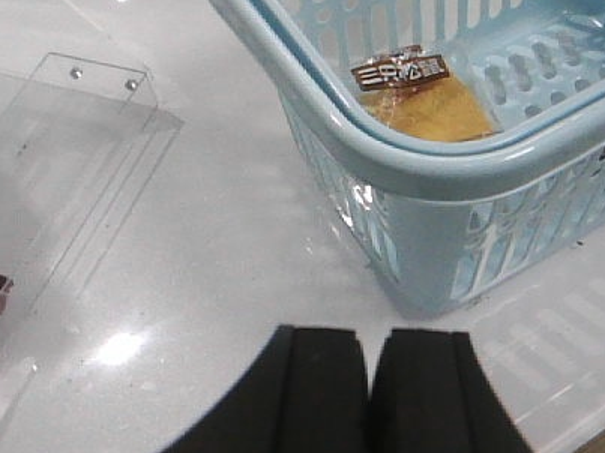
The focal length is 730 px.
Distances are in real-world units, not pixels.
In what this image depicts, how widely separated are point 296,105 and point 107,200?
24.6 centimetres

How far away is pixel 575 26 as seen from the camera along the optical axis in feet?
1.761

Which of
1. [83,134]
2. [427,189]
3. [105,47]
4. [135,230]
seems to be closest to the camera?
[427,189]

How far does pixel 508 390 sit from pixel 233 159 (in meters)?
0.239

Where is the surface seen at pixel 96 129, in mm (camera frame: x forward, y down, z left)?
(543, -69, 146)

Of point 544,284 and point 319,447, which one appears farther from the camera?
point 544,284

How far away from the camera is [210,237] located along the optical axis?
48.1 centimetres

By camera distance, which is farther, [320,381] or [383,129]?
[383,129]

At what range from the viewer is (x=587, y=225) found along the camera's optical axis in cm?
43.0

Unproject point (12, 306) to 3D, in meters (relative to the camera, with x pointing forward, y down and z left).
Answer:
(0.468, 0.048, 0.174)

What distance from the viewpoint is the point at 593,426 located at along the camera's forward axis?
386 mm

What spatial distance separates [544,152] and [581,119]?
0.066ft

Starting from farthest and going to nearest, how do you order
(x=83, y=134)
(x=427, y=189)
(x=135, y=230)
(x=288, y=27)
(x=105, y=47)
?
(x=105, y=47) > (x=83, y=134) > (x=135, y=230) > (x=288, y=27) > (x=427, y=189)

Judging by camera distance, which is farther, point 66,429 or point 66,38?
point 66,38

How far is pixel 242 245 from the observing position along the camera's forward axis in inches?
18.66

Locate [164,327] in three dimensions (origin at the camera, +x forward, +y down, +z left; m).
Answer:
(0.449, 0.060, 0.081)

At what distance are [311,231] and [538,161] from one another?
8.93 inches

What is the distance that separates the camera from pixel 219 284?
460mm

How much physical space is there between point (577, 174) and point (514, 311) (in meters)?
0.109

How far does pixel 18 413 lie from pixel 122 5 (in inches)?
13.39

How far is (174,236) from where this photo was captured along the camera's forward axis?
0.485 metres

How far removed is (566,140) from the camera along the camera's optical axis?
26.4cm

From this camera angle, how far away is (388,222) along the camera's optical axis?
0.353 m
